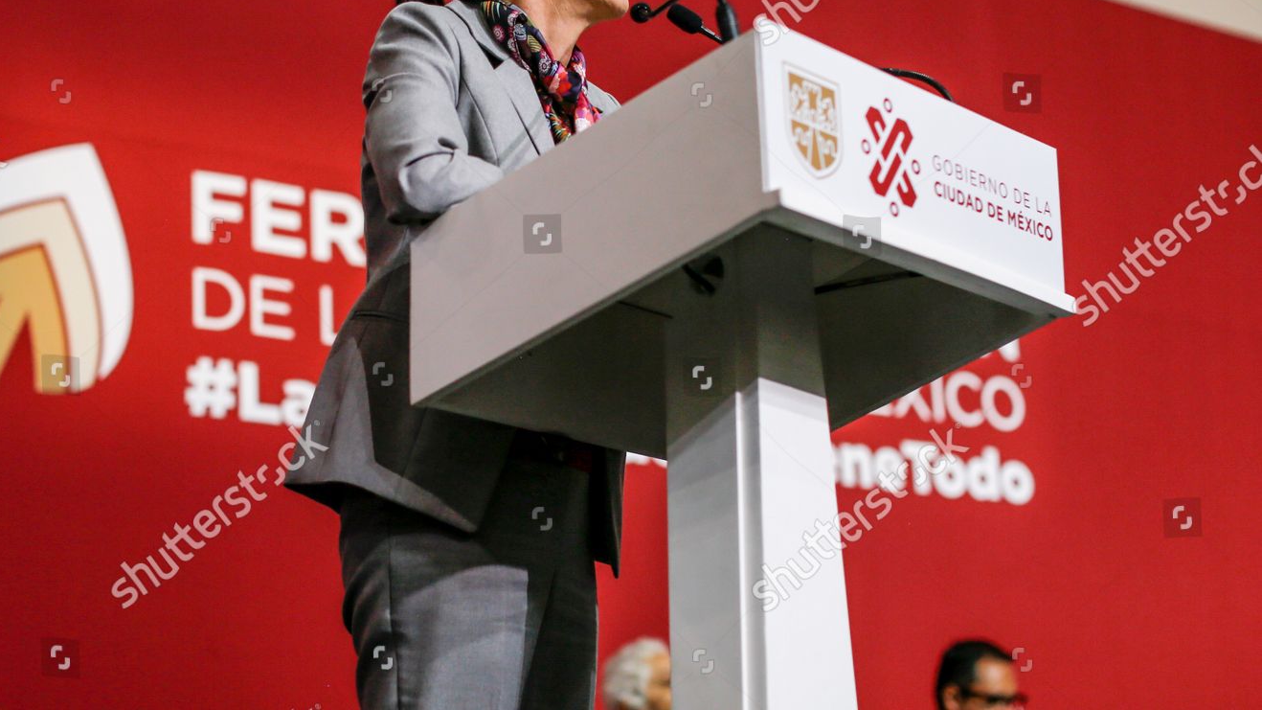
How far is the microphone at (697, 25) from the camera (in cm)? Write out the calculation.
Edges: (669, 8), (721, 44)
Real size parallel to the image plane ≈ 7.0 cm
Size in the image = √((721 − 669)² + (44 − 8)²) = 63 px
Focal length ≈ 5190 px
Distance from the camera = focal length × real size ÷ size in the image = 5190 × 7.0 ÷ 63 = 576.7 cm
